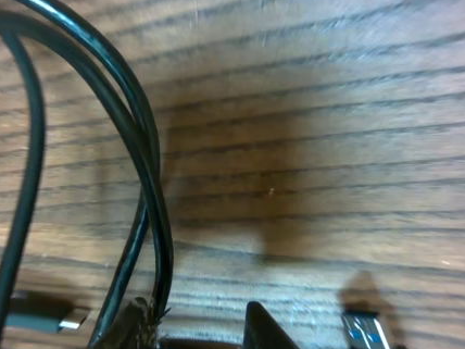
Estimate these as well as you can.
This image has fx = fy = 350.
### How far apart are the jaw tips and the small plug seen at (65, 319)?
0.063 m

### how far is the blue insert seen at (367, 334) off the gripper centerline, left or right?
0.048 m right

